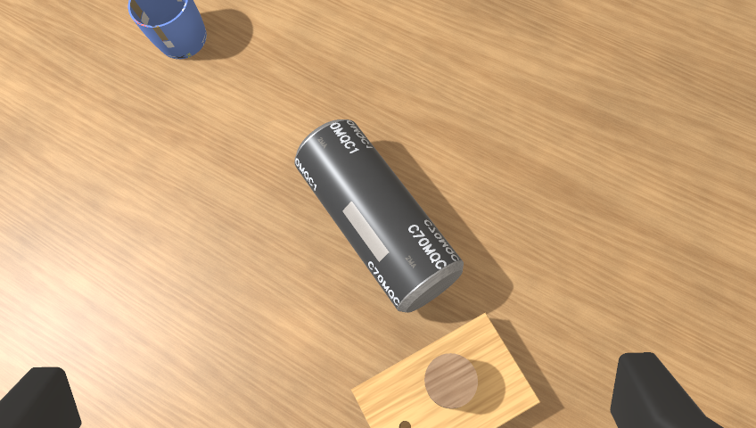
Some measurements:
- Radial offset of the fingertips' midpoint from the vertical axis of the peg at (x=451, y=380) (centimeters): 3.1 cm
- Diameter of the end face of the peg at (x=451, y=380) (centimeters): 3.2 cm
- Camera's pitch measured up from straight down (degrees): 19 deg
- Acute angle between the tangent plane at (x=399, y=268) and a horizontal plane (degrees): 26 deg
